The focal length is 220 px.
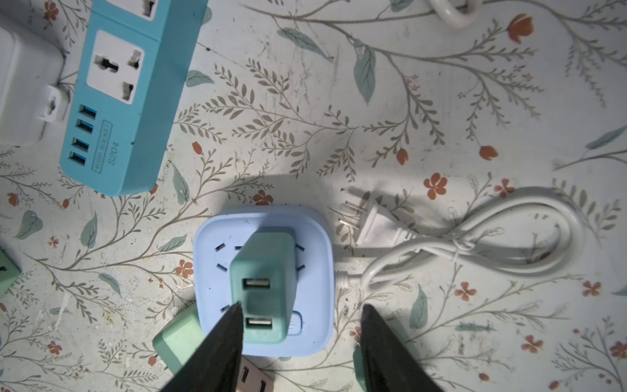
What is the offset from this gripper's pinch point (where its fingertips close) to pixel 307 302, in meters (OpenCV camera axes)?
(0.004, 0.020, 0.053)

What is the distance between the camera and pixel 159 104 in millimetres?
153

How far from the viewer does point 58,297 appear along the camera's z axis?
20.5 centimetres

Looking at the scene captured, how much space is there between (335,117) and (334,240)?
0.282 feet

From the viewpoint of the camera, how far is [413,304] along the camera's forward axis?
0.17 m

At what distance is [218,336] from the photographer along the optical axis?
7.1cm

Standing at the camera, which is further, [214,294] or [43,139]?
[43,139]

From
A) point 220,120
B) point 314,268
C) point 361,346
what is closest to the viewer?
point 361,346

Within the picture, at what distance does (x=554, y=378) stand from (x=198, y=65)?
1.138 ft

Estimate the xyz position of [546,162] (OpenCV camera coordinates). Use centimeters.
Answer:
(16.6, -1.8, 14.9)

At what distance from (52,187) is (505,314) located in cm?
38.0

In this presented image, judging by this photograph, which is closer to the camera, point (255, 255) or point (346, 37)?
point (255, 255)

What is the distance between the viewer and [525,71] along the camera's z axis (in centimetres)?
14.3

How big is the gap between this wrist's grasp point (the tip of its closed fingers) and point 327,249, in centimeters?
5.3

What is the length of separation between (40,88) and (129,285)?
16.2 centimetres

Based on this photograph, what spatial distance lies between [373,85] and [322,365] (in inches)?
8.36

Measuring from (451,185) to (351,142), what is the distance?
7.7 cm

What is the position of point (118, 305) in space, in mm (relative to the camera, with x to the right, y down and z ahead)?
(-166, 97, 199)

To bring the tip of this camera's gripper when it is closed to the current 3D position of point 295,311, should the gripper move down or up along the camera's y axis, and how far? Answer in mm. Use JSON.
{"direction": "down", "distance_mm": 26}

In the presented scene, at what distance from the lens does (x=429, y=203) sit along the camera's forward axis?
160mm

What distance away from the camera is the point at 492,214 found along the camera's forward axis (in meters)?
0.15

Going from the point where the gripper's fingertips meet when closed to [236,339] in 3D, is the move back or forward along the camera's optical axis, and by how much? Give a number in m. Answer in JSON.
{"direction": "back", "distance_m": 0.019}

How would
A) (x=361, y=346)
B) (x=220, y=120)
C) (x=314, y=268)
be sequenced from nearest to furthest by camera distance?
(x=361, y=346), (x=314, y=268), (x=220, y=120)

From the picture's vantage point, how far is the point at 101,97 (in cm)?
14.4

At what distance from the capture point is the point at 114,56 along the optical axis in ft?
0.46

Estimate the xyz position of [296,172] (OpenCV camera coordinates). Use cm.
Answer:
(-0.4, -1.3, 16.7)

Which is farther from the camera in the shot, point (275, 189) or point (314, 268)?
point (275, 189)
